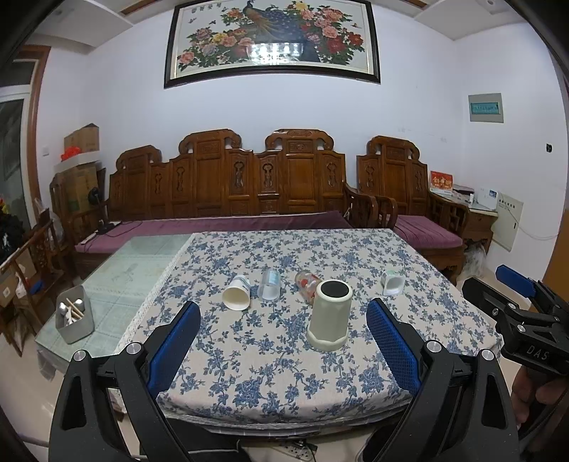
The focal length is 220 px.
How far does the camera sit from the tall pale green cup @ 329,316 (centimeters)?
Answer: It's roughly 37.4 centimeters from the lens.
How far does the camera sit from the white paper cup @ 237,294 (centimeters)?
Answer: It's roughly 51.7 centimeters from the lens.
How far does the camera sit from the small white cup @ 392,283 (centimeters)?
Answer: It's roughly 55.9 centimeters from the lens.
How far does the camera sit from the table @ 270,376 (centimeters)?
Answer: It's roughly 35.4 centimeters from the lens.
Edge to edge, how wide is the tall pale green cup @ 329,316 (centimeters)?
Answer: About 7.1 centimeters, judging by the image.
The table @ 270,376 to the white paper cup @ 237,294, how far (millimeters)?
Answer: 224 millimeters
